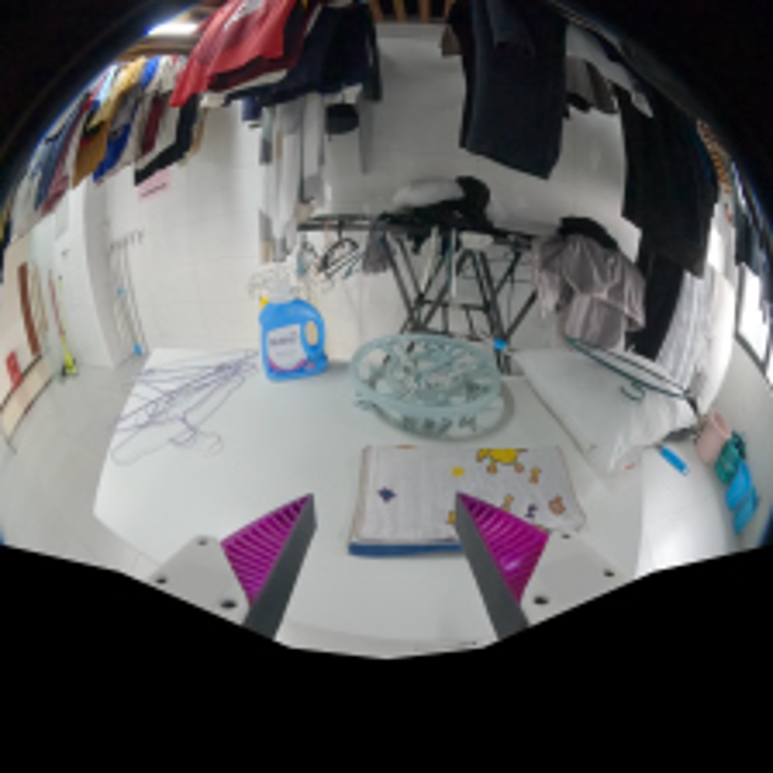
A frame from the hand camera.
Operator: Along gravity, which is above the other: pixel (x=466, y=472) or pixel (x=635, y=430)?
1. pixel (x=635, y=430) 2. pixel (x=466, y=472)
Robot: 1
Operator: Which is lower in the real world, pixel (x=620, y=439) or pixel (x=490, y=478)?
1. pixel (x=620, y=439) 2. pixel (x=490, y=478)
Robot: 2
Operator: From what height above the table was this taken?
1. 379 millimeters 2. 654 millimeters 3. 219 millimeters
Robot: 1
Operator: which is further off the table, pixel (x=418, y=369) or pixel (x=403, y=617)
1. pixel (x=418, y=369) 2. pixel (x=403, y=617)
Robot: 1
